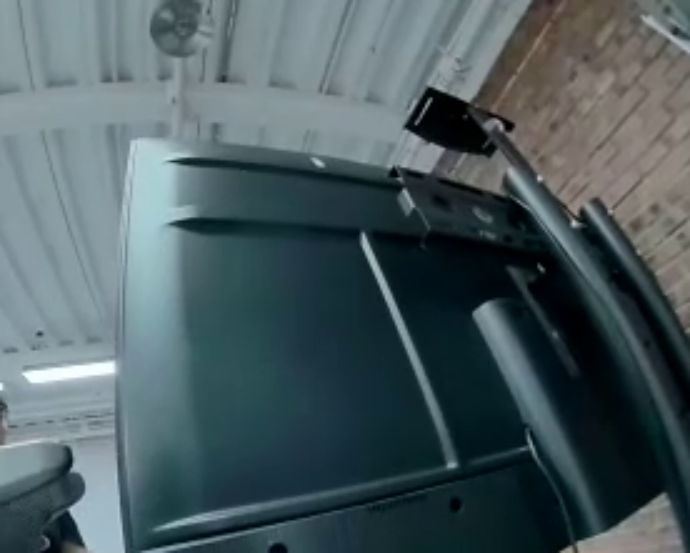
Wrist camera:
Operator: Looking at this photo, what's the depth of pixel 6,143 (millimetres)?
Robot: It's about 1467mm away.
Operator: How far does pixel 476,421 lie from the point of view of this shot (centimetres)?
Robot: 36.2cm.
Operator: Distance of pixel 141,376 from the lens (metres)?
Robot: It's 0.292m away.
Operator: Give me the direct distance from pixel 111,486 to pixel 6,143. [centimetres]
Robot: About 355.9cm, straight-line.
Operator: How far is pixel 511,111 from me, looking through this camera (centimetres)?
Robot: Somewhere near 146.2cm.
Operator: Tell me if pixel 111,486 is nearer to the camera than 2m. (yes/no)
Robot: no
